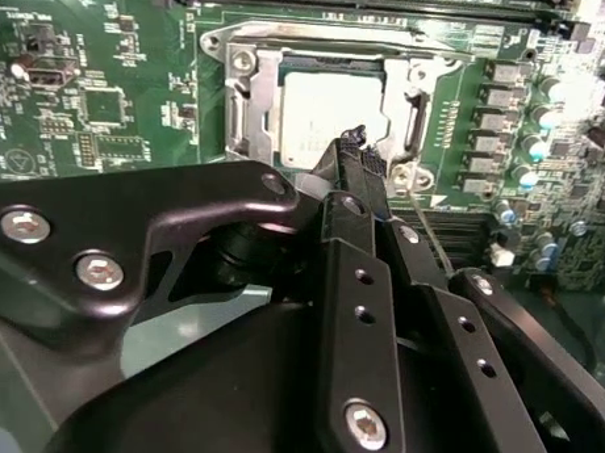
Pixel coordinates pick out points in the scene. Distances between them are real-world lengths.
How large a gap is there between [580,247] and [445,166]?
0.294 feet

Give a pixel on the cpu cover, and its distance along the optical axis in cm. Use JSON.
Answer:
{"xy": [250, 107], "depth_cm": 20.6}

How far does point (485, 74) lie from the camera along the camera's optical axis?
0.206m

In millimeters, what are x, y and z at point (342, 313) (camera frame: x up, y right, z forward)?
(-14, 6, 83)

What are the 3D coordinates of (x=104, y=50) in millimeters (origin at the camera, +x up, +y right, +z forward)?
(69, -77, 199)

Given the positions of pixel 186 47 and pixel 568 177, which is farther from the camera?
pixel 568 177

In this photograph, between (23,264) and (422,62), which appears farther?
(422,62)

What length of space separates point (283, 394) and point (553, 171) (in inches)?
8.02

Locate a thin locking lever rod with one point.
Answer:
(424, 222)

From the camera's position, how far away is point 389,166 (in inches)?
8.77

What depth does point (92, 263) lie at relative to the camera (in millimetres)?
73

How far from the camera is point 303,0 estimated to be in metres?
0.187

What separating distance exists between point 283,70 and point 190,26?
0.039 m

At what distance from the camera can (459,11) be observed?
0.191m

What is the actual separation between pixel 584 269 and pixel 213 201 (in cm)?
23.6

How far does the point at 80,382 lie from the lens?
70 mm

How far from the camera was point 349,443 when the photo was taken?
0.062 m

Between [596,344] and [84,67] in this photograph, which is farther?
[596,344]

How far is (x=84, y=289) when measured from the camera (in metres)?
0.069
